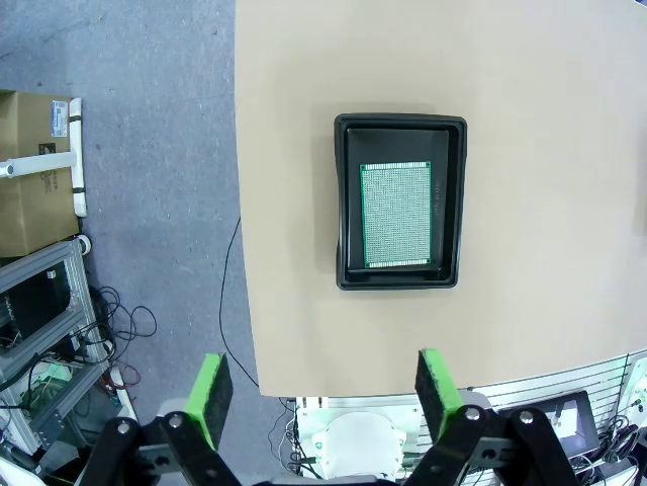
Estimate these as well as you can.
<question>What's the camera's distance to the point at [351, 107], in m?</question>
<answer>0.376 m</answer>
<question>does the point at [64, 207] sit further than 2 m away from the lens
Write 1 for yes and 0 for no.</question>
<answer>0</answer>
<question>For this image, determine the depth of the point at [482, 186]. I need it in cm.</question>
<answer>39.7 cm</answer>
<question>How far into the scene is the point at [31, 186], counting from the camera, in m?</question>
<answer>0.989 m</answer>
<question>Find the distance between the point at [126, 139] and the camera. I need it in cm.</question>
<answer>120.0 cm</answer>
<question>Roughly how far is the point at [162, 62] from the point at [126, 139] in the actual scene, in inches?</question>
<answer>12.5 in</answer>
